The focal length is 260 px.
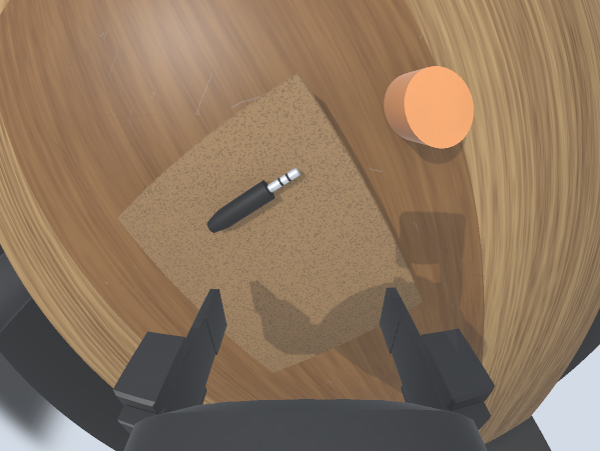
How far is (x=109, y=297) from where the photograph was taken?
6.48 inches

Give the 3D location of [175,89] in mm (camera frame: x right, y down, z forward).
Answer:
(-64, -70, 113)

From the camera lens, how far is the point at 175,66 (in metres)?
0.108

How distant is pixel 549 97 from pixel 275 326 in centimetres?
24.7

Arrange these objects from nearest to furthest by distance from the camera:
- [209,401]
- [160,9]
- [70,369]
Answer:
[160,9] → [209,401] → [70,369]

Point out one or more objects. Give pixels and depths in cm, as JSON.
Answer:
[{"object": "cylinder", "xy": [429, 107], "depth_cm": 9.7}, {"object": "plug", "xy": [248, 202], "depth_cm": 10.2}, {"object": "box", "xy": [288, 248], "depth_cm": 12.1}]

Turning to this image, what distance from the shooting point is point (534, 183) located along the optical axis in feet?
0.457

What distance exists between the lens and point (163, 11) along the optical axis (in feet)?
0.307

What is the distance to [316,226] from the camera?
11.7 cm

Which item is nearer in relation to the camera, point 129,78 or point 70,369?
point 129,78

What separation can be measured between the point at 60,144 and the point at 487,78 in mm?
272

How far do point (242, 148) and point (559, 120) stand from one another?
0.227m

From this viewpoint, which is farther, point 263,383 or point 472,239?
point 263,383

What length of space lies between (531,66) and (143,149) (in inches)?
9.94

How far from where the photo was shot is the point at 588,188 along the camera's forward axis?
14.1 centimetres

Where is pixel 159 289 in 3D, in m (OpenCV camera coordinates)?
(-0.098, 0.044, 0.161)

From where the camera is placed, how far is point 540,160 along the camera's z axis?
0.132 m

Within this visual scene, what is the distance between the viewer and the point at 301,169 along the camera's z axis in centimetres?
10.6
